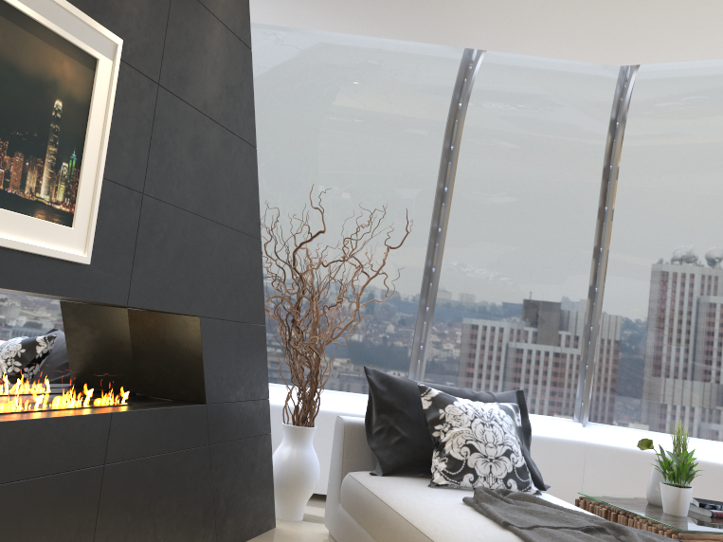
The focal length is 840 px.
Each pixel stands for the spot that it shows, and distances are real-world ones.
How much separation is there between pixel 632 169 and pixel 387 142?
176 centimetres

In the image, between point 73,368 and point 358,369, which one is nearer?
point 73,368

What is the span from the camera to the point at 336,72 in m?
5.85

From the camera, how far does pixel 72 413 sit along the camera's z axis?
2.94 m

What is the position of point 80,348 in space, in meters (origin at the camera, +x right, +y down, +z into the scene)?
(-1.19, 0.33, 3.53)

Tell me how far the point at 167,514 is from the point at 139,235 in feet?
4.13

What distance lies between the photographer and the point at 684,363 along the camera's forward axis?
6.11 metres

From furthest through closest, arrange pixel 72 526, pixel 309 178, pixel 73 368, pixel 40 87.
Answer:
pixel 309 178 > pixel 73 368 > pixel 72 526 > pixel 40 87

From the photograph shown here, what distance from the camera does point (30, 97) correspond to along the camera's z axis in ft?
8.27

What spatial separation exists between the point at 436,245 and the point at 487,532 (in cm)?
309

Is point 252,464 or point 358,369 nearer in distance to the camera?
point 252,464

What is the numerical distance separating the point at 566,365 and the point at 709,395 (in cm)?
100

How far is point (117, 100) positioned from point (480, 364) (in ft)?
13.5

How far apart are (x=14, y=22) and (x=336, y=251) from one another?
3934mm

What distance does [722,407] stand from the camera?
6033mm

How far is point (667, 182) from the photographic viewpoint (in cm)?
597

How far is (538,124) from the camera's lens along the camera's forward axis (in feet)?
19.8

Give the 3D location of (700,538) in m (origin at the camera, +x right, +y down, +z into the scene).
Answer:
(1.63, 1.29, 4.13)

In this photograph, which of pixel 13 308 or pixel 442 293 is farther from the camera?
pixel 442 293

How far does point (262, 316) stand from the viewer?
4450mm

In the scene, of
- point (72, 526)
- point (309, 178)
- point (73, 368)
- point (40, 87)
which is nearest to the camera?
point (40, 87)

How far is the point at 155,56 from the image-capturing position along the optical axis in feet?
10.5

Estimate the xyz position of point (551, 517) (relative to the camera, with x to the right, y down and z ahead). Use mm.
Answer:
(795, 1031, 3562)
